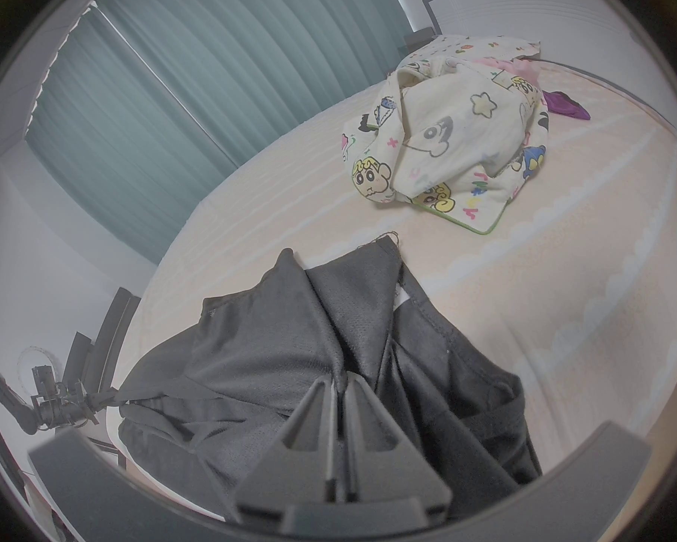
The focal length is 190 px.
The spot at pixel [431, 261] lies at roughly 137 millimetres from the camera.
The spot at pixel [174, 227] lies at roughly 1577 millimetres from the camera.
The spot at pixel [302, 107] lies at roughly 1114 millimetres from the camera.
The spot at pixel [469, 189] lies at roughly 133 millimetres from the camera.
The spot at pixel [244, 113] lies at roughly 1053 millimetres from the camera.
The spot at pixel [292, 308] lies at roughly 149 millimetres from the camera.
